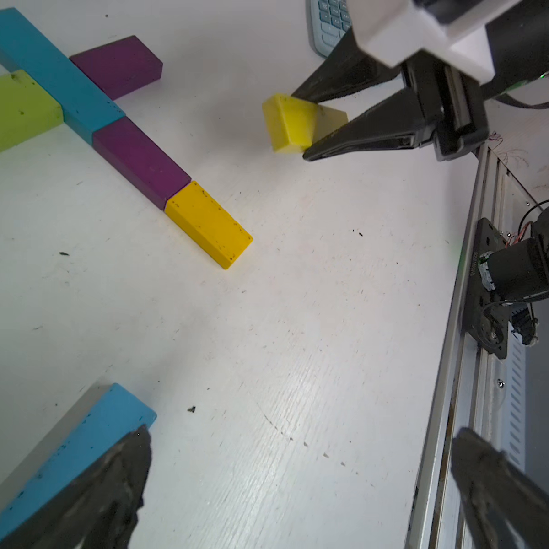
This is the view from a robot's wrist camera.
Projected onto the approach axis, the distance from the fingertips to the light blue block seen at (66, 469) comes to 2.5 cm.
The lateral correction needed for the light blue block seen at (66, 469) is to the left.
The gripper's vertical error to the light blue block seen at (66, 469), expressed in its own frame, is 5.2 cm down.
